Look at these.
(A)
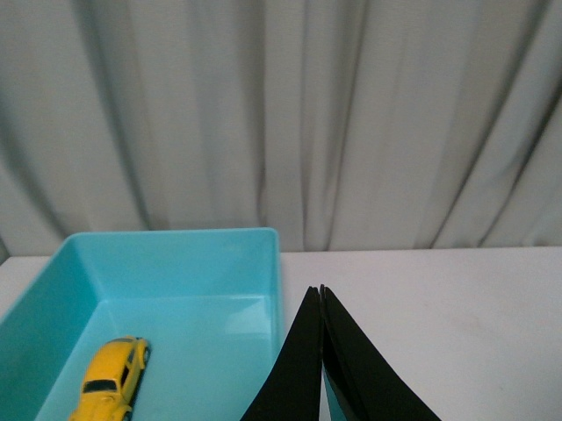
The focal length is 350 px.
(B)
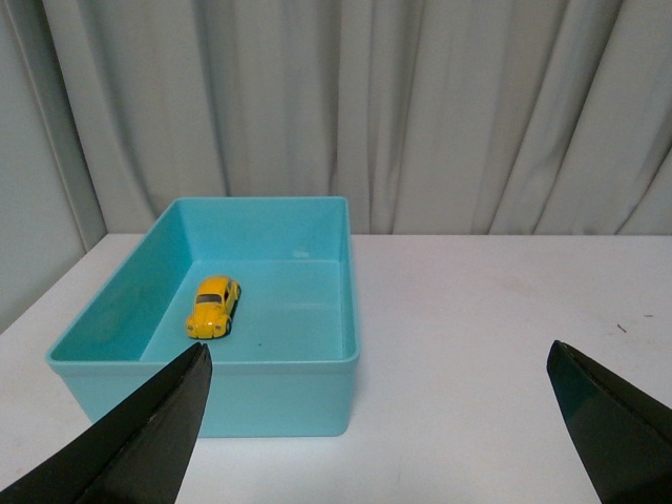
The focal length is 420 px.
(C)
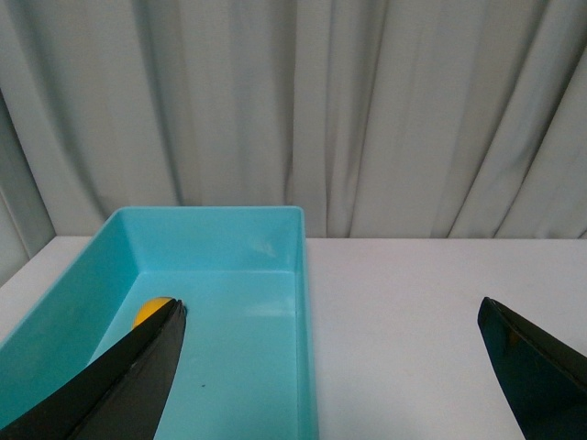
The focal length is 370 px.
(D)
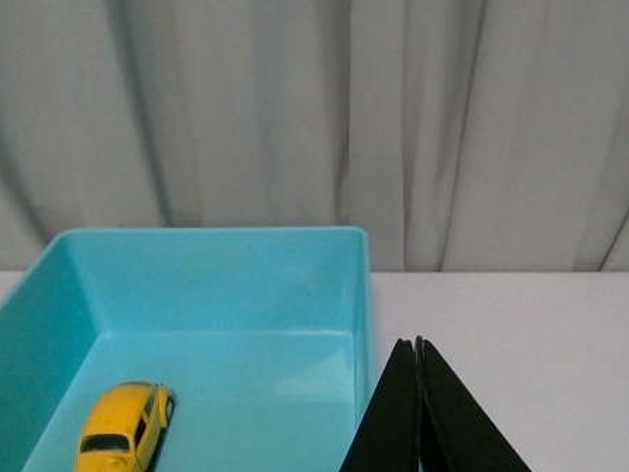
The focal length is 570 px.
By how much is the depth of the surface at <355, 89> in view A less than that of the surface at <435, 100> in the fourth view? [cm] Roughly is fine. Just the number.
7
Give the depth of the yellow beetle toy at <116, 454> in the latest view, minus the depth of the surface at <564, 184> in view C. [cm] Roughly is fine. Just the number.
-16
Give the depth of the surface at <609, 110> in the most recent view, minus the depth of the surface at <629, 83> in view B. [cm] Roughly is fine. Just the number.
-10
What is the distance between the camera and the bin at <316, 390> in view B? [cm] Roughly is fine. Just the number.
33
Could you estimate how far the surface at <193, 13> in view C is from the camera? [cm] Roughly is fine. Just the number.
38
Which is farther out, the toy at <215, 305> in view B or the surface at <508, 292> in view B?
surface at <508, 292> in view B
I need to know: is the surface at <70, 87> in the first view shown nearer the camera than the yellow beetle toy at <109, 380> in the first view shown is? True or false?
False.
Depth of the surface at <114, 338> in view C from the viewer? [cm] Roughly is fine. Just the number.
40
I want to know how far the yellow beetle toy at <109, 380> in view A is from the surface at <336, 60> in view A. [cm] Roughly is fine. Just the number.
39
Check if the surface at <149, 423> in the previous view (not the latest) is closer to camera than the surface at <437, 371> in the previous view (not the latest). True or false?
True.
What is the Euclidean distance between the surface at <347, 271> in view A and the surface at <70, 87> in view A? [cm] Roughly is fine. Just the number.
40
